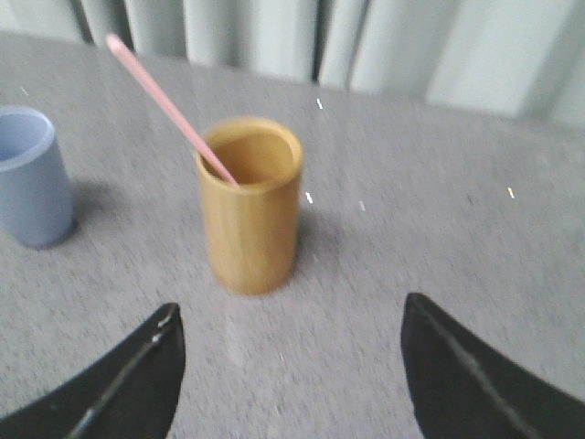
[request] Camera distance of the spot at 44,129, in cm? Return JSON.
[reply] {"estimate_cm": 38.2}
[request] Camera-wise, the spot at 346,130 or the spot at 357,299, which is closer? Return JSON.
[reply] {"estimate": "spot at 357,299"}
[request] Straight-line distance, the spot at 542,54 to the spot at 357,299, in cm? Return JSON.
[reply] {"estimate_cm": 39.7}
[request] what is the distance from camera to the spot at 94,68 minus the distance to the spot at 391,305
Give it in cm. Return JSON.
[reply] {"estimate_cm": 24.0}
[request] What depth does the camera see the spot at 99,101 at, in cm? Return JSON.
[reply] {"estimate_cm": 58.9}
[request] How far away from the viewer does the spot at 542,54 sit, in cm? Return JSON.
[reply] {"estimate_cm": 55.5}
